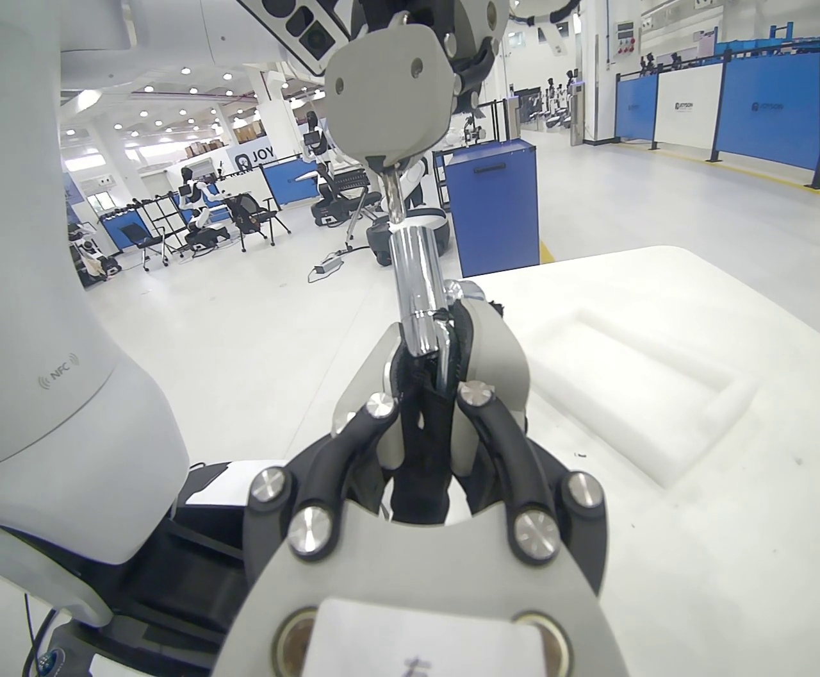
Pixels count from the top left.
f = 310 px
Please work out how wide the chrome cylinder @ column 419, row 283 is. 1.7 centimeters
How far off is the chrome cylinder @ column 419, row 283 from whoever took this picture? 11.5 centimeters
